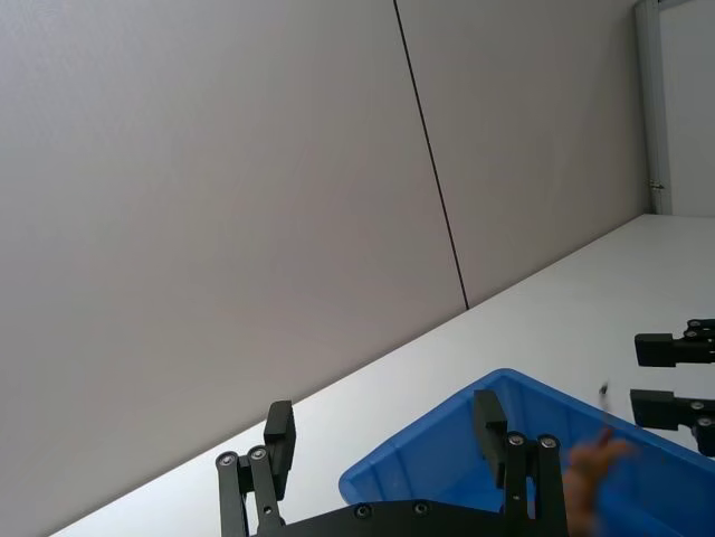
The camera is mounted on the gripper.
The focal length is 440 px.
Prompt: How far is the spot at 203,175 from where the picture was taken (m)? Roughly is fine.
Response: 0.47 m

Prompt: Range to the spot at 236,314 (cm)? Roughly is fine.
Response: 50 cm

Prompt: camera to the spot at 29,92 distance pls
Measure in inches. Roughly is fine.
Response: 15 in

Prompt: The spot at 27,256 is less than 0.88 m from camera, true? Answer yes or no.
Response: yes

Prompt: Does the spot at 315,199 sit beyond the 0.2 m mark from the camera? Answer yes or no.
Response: yes

